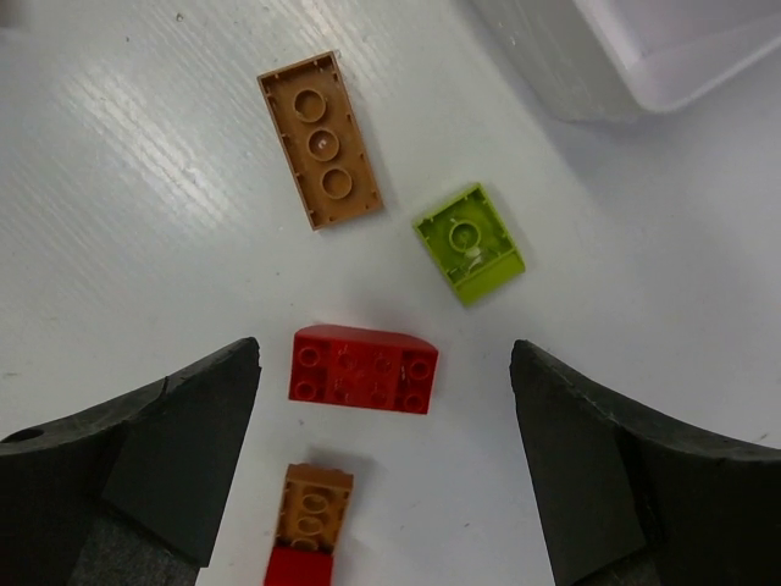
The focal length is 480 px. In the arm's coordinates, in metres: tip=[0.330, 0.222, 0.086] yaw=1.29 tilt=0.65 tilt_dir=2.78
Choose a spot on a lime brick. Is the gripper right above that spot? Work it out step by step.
Lime brick: at (470, 242)
Where the gripper would land: (381, 293)
Gap right in the picture: about 0.037 m
Gap up in the picture: about 0.025 m
Picture right, in the arm's axes = (cos(yaw), sin(yaw)) = (cos(1.29), sin(1.29)) = (0.277, 0.961)
Picture up, in the arm's axes = (-sin(yaw), cos(yaw)) = (-0.961, 0.277)
Move = gap right * picture right + gap up * picture up = 0.037 * (0.277, 0.961) + 0.025 * (-0.961, 0.277) = (-0.014, 0.042) m
Target = tip + move = (0.330, 0.222) + (-0.014, 0.042) = (0.316, 0.264) m
Length of the move = sqrt((-0.014)^2 + 0.042^2) = 0.044 m
Lined up (within 0.02 m)? 0.044 >= 0.02, so no
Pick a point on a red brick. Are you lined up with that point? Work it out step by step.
Red brick: at (363, 368)
Where the gripper would land: (381, 293)
Gap right in the picture: about -0.008 m
Gap up in the picture: about -0.029 m
Picture right, in the arm's axes = (cos(yaw), sin(yaw)) = (cos(1.29), sin(1.29)) = (0.277, 0.961)
Picture up, in the arm's axes = (-sin(yaw), cos(yaw)) = (-0.961, 0.277)
Move = gap right * picture right + gap up * picture up = -0.008 * (0.277, 0.961) + (-0.029) * (-0.961, 0.277) = (0.026, -0.016) m
Target = tip + move = (0.330, 0.222) + (0.026, -0.016) = (0.356, 0.206) m
Length of the move = sqrt(0.026^2 + (-0.016)^2) = 0.031 m
Lined up (within 0.02 m)? 0.031 >= 0.02, so no
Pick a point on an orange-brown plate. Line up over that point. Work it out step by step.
Orange-brown plate: at (321, 139)
Where the gripper would land: (381, 293)
Gap right in the picture: about -0.024 m
Gap up in the picture: about 0.067 m
Picture right, in the arm's axes = (cos(yaw), sin(yaw)) = (cos(1.29), sin(1.29)) = (0.277, 0.961)
Picture up, in the arm's axes = (-sin(yaw), cos(yaw)) = (-0.961, 0.277)
Move = gap right * picture right + gap up * picture up = -0.024 * (0.277, 0.961) + 0.067 * (-0.961, 0.277) = (-0.071, -0.005) m
Target = tip + move = (0.330, 0.222) + (-0.071, -0.005) = (0.259, 0.217) m
Length of the move = sqrt((-0.071)^2 + (-0.005)^2) = 0.071 m
Lined up before the move (within 0.02 m)? 0.071 >= 0.02, so no
